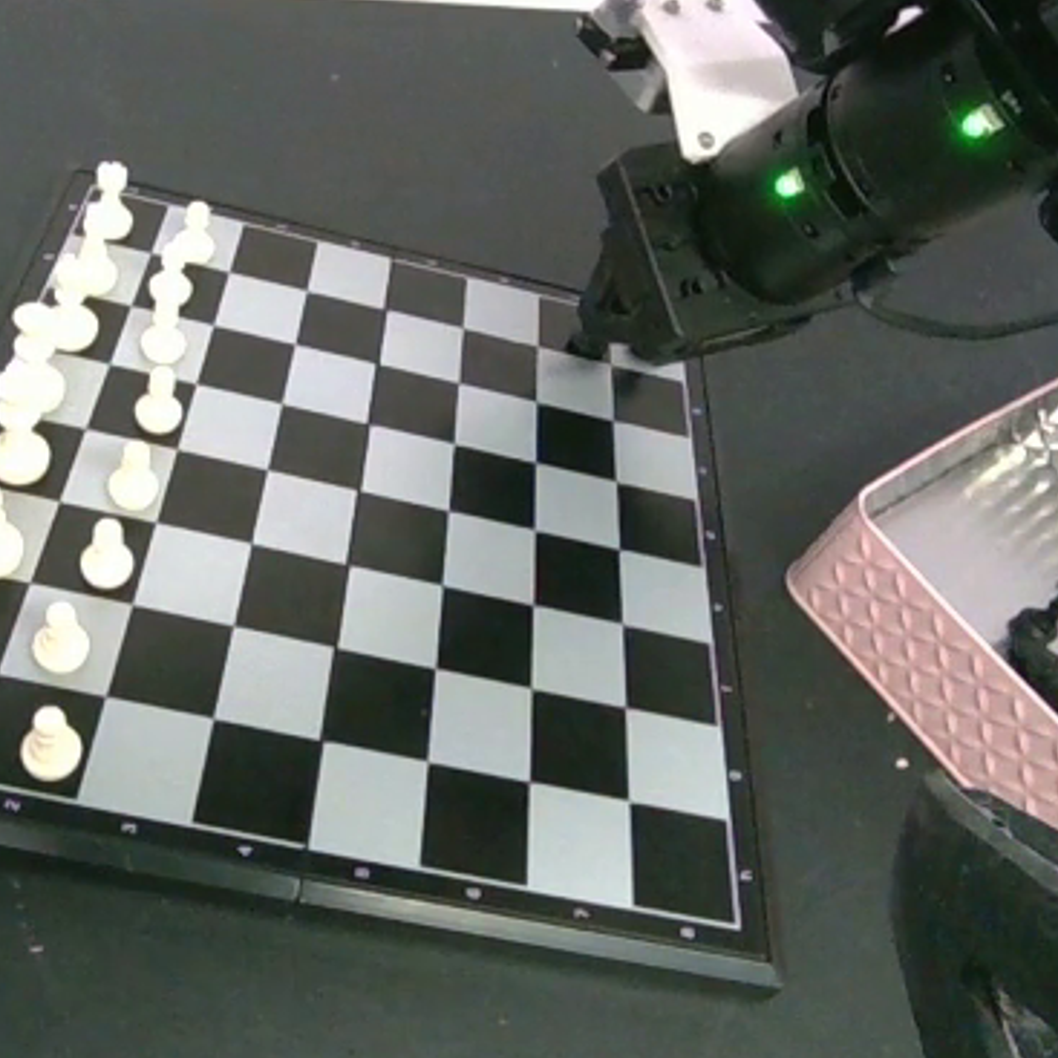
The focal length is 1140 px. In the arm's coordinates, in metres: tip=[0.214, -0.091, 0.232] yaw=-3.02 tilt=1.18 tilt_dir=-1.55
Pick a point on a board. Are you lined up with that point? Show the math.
Board: at (410, 670)
Spot straight below the gripper: below the picture
Gap right in the picture ≈ 0.057 m
Gap up in the picture ≈ 0.144 m
Picture right, in the arm's axes = (cos(yaw), sin(yaw)) = (cos(-3.02), sin(-3.02)) = (-0.993, -0.121)
Picture up, in the arm's axes = (-sin(yaw), cos(yaw)) = (0.121, -0.993)
Move = gap right × picture right + gap up × picture up = 0.057 × (-0.993, -0.121) + 0.144 × (0.121, -0.993) = (-0.039, -0.150) m
New position = tip + move = (0.214, -0.091) + (-0.039, -0.150) = (0.175, -0.241) m
Distance to move = √((-0.039)² + (-0.150)²) = 0.155 m
Lined up (within 0.02 m)? 0.155 ≥ 0.02, so no
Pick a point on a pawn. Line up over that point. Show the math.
Pawn: at (159, 416)
Spot straight below the gripper: below the picture
Gap right in the picture ≈ -0.033 m
Gap up in the picture ≈ 0.227 m
Picture right, in the arm's axes = (cos(yaw), sin(yaw)) = (cos(-3.02), sin(-3.02)) = (-0.993, -0.121)
Picture up, in the arm's axes = (-sin(yaw), cos(yaw)) = (0.121, -0.993)
Move = gap right × picture right + gap up × picture up = -0.033 × (-0.993, -0.121) + 0.227 × (0.121, -0.993) = (0.060, -0.221) m
New position = tip + move = (0.214, -0.091) + (0.060, -0.221) = (0.274, -0.312) m
Distance to move = √(0.060² + (-0.221)²) = 0.229 m
Lined up to begin with (within 0.02 m)? 0.229 ≥ 0.02, so no
